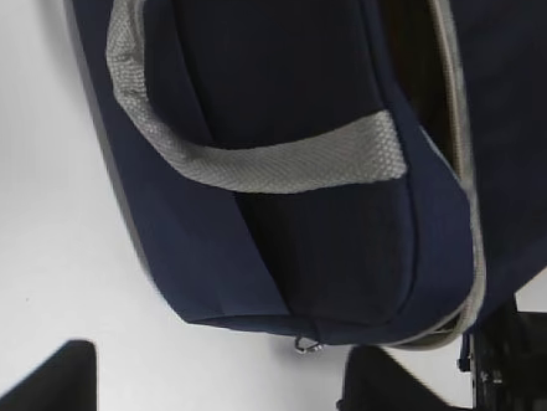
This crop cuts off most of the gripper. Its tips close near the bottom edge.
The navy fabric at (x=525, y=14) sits 178 millimetres from the gripper's fingertips.
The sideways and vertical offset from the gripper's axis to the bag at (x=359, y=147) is 35 millimetres right and 38 millimetres up.
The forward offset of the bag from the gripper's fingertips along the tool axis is 58 millimetres.
